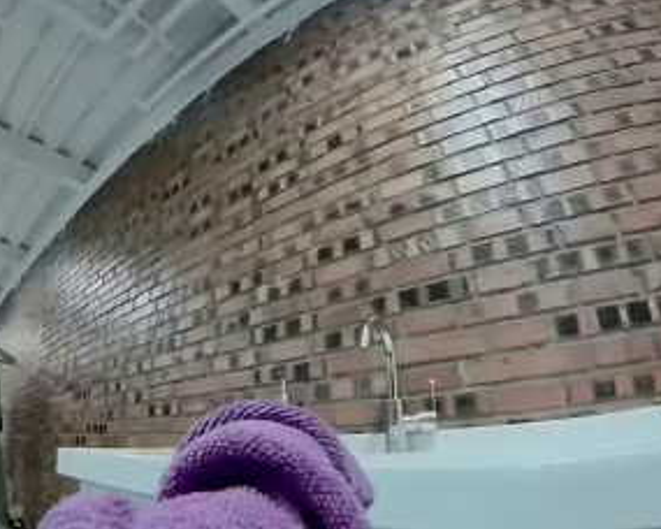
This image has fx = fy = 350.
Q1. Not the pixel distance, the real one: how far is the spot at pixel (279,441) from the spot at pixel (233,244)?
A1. 112.5 cm

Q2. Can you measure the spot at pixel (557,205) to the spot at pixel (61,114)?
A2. 273.8 cm

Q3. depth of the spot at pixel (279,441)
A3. 7.3 cm

